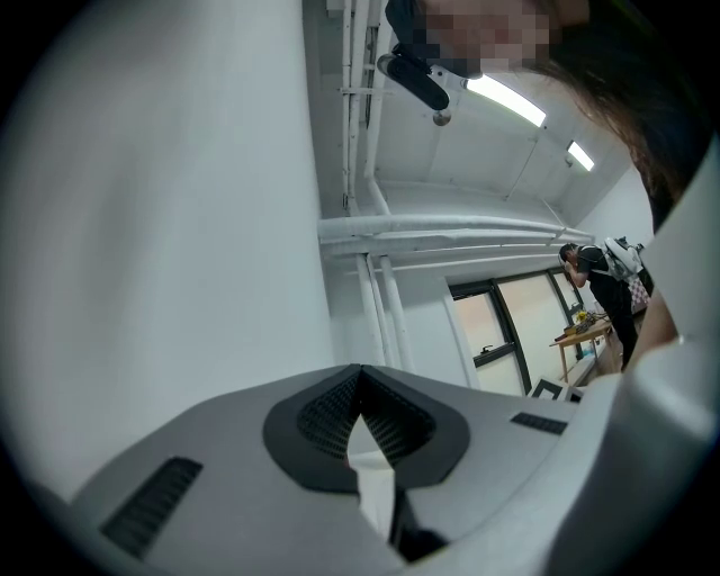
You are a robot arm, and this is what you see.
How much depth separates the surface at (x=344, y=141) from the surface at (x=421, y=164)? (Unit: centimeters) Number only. 81.1
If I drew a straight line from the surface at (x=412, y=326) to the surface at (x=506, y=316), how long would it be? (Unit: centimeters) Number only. 143.5
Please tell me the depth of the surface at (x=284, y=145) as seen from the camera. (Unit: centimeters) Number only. 42.6
